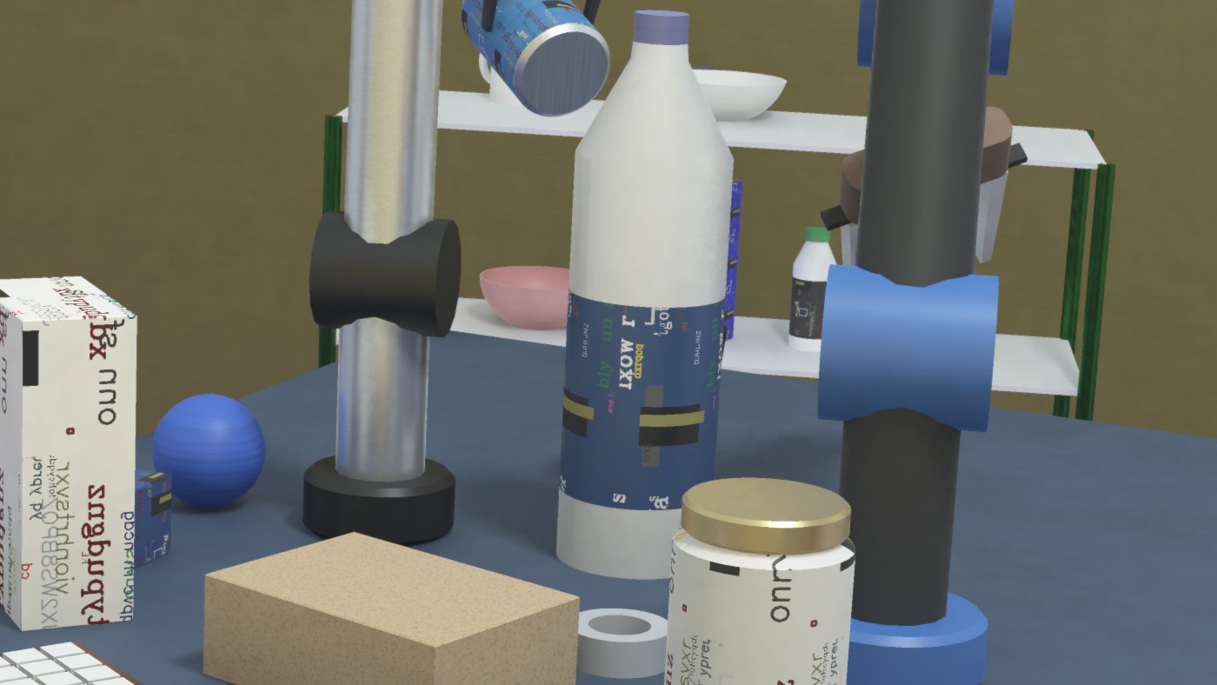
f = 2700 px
[request] Is the jar @ (760,585) nearer the camera than the surface at (8,285), or is it the reverse?
[reply] jar @ (760,585)
[request] Is the surface at (1179,561) nearer the camera than the box @ (383,621), or is it the reverse?
[reply] box @ (383,621)
[request] Is the surface at (553,383) nearer the camera than the surface at (381,455), or is it the reverse?
[reply] surface at (381,455)
[request] Is the surface at (1131,77) nearer the camera than the surface at (854,592), or is it the reverse?
[reply] surface at (854,592)
[request] Taking 0.76 m as the threshold, is the surface at (635,514) beyond it from the camera? Reply YES or NO.
[reply] YES
